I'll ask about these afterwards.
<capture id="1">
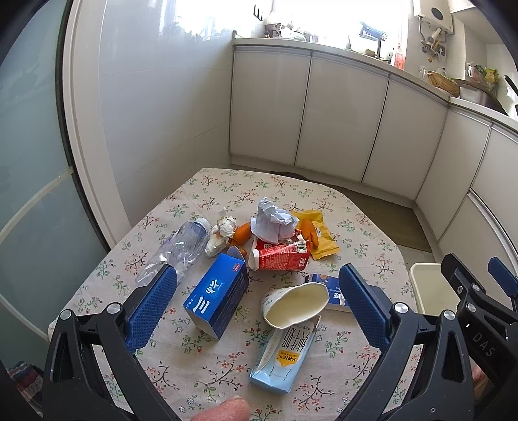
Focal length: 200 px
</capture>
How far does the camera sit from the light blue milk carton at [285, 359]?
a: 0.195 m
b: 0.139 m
a: 0.195 m
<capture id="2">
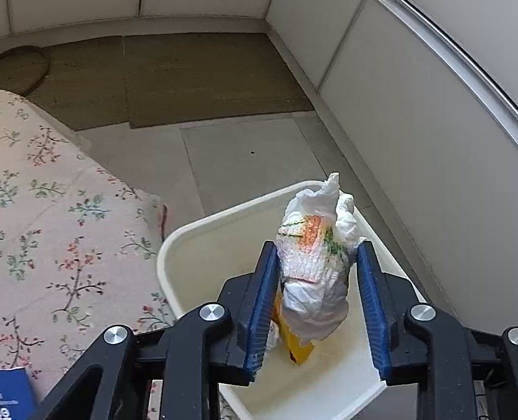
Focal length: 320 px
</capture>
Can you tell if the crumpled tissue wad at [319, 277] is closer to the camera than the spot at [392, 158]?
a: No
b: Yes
b: Yes
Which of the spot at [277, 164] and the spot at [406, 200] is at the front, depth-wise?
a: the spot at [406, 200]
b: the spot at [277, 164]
a: the spot at [406, 200]
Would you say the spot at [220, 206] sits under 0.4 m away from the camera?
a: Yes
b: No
b: No
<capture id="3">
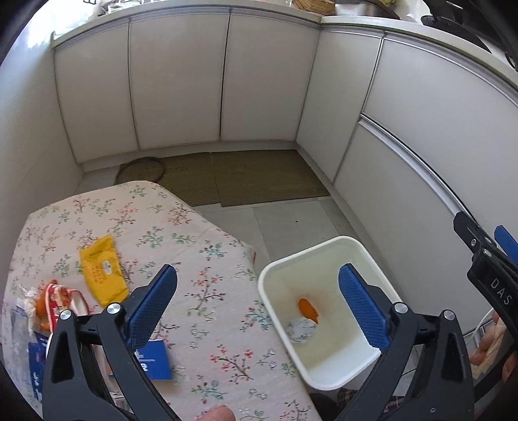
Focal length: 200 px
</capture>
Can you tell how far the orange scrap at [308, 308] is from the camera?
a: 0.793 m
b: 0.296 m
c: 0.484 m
c: 0.484 m
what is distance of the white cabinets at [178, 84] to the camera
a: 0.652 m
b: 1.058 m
a: 0.652 m
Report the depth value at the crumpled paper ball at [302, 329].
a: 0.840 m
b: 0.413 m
b: 0.413 m
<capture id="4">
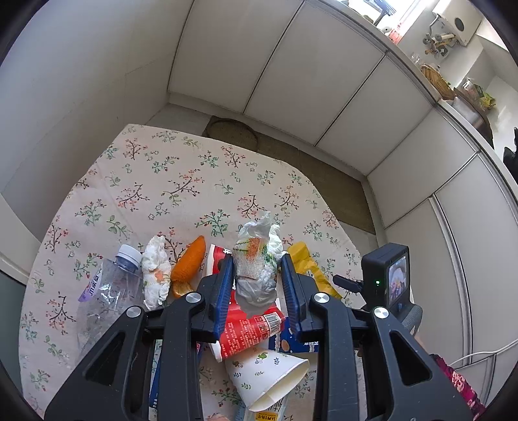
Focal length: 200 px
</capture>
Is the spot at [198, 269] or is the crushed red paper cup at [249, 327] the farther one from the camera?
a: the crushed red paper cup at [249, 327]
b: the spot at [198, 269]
b: the spot at [198, 269]
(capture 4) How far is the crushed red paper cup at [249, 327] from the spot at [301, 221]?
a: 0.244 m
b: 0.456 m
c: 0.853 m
a: 0.244 m
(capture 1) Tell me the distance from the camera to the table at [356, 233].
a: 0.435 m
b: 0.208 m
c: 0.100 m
a: 0.435 m
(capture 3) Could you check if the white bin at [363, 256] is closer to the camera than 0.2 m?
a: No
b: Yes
a: No
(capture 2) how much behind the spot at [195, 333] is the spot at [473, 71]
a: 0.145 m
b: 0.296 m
b: 0.296 m
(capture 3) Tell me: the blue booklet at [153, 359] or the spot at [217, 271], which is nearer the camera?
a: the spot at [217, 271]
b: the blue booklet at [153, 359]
b: the blue booklet at [153, 359]
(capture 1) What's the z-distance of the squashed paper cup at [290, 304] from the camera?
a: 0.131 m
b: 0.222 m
b: 0.222 m
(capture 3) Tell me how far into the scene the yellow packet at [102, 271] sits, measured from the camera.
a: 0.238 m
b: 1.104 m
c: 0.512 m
a: 0.238 m
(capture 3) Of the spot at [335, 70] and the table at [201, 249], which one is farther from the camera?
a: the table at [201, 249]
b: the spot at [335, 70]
b: the spot at [335, 70]
